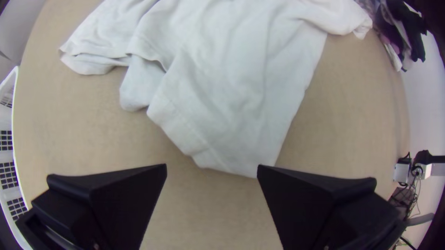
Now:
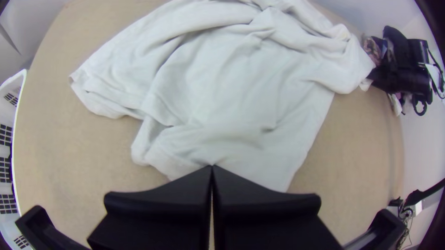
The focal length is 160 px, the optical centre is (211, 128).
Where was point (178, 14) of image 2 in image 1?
out of view
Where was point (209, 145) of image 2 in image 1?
[199, 78]
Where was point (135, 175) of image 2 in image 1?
[126, 124]
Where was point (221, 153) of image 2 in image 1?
[212, 85]
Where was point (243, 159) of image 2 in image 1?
[237, 92]
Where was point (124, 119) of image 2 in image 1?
[112, 72]
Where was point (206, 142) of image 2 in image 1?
[195, 76]
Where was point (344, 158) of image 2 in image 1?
[347, 99]
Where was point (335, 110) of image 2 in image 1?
[331, 50]
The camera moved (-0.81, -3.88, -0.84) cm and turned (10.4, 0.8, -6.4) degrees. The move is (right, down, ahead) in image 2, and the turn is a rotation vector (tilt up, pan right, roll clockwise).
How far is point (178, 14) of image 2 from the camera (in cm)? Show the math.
In image 1: out of view, so can't triangulate
Depth by eye ~ 20.7 cm
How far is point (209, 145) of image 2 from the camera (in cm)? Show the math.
In image 1: (199, 78)
Lens distortion: small
With the camera's turn undone = (199, 78) rotated by (-10.4, -0.8, 6.4) degrees = (201, 107)
Parallax in y = 107 - 145 = -38 px
Pixels from centre = 107 - 128 = -21 px
Depth = (focal length * move down - pixels from centre * move ahead) / parallax = (160 * (-3.88) - (-21) * (-0.84)) / (-38) = (-620.8 - 17.64) / (-38) = -638.44 / (-38) = 16.8 cm
